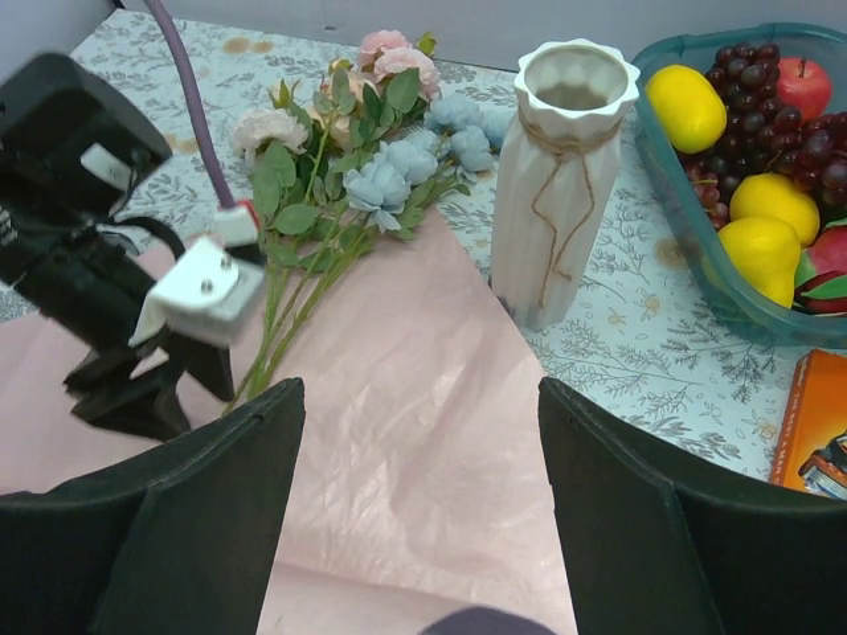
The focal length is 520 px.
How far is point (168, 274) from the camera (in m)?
0.268
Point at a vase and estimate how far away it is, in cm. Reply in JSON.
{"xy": [575, 86], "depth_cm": 32.4}
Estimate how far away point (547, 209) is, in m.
0.336
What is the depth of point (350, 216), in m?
0.561
